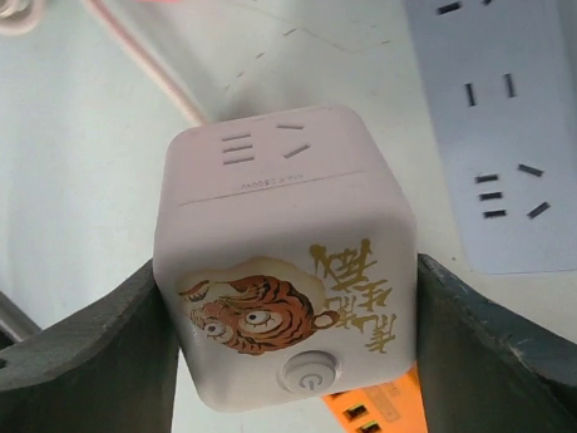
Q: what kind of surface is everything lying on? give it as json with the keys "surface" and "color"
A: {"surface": "plain flat surface", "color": "pale grey"}
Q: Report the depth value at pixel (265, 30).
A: 9.6 inches
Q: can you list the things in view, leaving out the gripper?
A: a cube-shaped adapter, a white power strip, an orange thing with slots, a pale cable
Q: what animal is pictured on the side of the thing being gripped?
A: a tiger
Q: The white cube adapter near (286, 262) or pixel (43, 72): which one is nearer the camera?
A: the white cube adapter near (286, 262)
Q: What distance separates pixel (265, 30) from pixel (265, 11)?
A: 0.3 inches
